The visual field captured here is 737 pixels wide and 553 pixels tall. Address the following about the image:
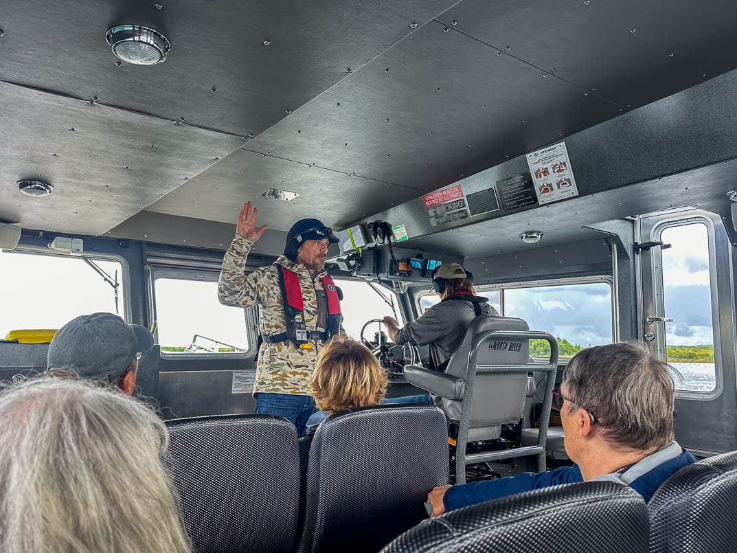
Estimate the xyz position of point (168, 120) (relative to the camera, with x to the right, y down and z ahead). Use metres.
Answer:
(-0.98, -0.77, 2.79)

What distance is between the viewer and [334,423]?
1.57 meters

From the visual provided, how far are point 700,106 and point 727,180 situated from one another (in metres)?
0.63

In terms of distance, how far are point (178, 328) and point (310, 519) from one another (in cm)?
452

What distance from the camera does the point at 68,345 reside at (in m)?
1.68

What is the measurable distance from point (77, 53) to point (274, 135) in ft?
4.68

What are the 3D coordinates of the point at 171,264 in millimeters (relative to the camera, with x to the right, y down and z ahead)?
(-1976, -123, 5679)

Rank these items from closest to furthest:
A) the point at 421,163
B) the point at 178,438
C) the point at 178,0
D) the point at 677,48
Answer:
the point at 178,438 < the point at 178,0 < the point at 677,48 < the point at 421,163

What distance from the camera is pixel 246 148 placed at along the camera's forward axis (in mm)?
3687

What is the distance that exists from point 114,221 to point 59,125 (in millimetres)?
2003

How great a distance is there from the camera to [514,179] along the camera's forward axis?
398 cm

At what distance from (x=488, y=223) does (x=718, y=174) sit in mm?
1596

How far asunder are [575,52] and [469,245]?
9.65ft

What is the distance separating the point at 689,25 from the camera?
2.35 meters

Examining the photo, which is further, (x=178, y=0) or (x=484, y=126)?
(x=484, y=126)

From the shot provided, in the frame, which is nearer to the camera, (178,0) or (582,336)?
(178,0)

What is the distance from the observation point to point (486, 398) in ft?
11.3

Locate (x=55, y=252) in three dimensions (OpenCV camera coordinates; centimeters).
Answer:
(-286, -22, 515)

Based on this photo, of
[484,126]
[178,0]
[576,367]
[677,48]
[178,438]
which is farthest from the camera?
[484,126]

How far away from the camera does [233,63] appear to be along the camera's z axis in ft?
7.45

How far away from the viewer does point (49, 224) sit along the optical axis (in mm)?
4870

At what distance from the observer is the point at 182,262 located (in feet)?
18.8

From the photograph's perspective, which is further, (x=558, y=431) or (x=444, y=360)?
(x=558, y=431)
